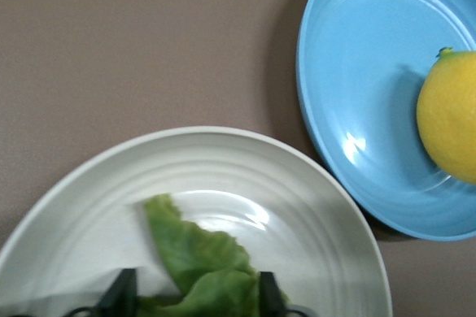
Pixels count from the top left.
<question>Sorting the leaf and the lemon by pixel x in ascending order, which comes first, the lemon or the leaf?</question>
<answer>the leaf</answer>
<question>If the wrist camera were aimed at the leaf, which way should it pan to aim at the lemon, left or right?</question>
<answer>right</answer>
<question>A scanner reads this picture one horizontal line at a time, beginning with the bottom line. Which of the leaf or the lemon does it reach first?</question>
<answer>the leaf</answer>
